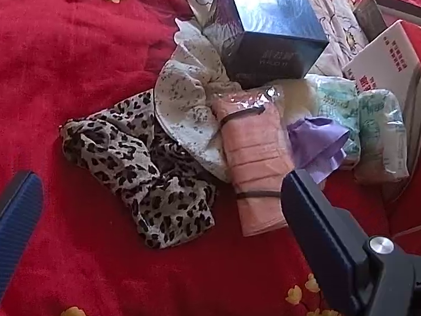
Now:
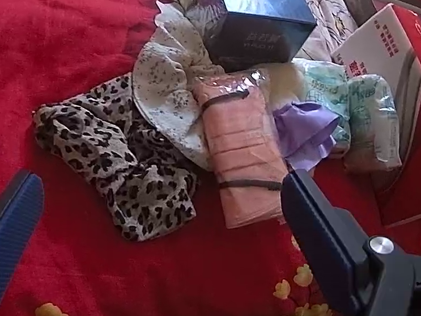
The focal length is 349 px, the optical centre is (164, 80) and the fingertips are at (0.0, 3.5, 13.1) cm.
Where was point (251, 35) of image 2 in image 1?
[266, 53]
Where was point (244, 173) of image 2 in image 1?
[260, 185]
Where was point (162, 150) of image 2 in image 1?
[183, 163]
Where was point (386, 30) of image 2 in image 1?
[395, 46]
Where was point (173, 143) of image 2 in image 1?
[193, 157]
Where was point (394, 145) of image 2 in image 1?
[401, 157]
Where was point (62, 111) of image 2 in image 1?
[88, 126]
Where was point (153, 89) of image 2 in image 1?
[174, 105]
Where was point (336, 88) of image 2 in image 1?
[347, 103]
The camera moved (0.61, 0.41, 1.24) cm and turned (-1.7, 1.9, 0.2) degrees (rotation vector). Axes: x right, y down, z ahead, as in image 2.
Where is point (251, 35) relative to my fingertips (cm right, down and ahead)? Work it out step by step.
Match in image 1: (266, 53)
Lens distortion: small
Without the rotation = (266, 53) rotated by (1.7, -1.9, -0.2) degrees = (254, 43)
Disparity in y = 43 - 35 = 8 px, too small to triangulate
Depth ≈ 24.1 cm
Right of the camera = (x - centre x) · depth / focal length = (251 - 164) · 24.1 / 349 = 6.0 cm
Down from the camera = (y - centre y) · depth / focal length = (35 - 80) · 24.1 / 349 = -3.1 cm
From the fingertips = (right, down, depth) - fingertips = (6.0, -3.1, 24.1) - (0.0, 3.5, 13.1) = (6.0, -6.6, 11.0) cm
Between the fingers? no
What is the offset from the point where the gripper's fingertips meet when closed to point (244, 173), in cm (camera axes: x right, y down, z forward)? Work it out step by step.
Match in image 1: (260, 185)
Lens distortion: too large to triangulate
Depth ≈ 18.3 cm
Right of the camera ≈ 4.4 cm
Down from the camera ≈ 5.1 cm
From the fingertips = (right, down, depth) - fingertips = (4.4, 5.1, 18.3) - (0.0, 3.5, 13.1) = (4.4, 1.6, 5.2) cm
Between the fingers? no
